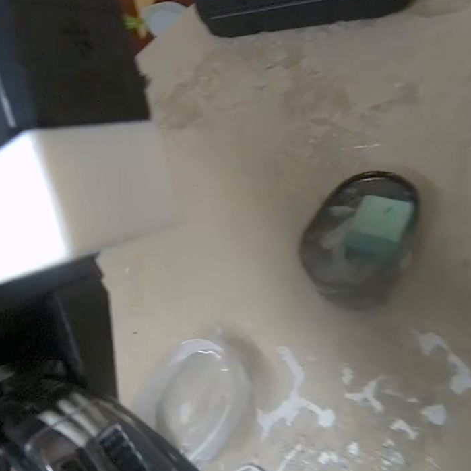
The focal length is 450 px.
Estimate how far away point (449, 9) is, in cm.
44.6
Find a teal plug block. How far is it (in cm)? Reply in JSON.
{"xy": [383, 217], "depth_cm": 35.4}
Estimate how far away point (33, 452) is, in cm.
11.6
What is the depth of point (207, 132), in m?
0.521
